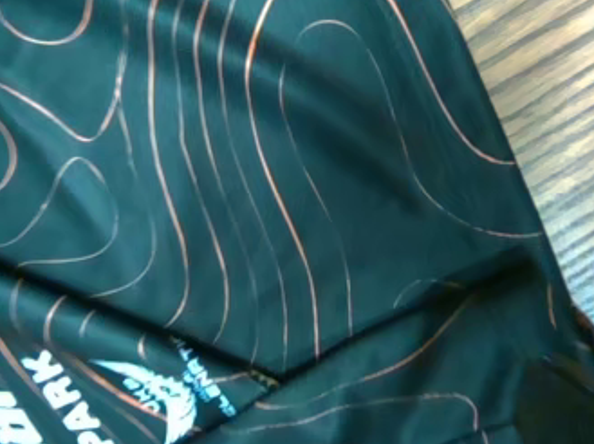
With respect to the fingers, the patterned fabric at pixel (91, 147) is located on the left.
Measured along the approach axis, the fingertips are short of the patterned fabric at pixel (91, 147) by 112 millimeters.
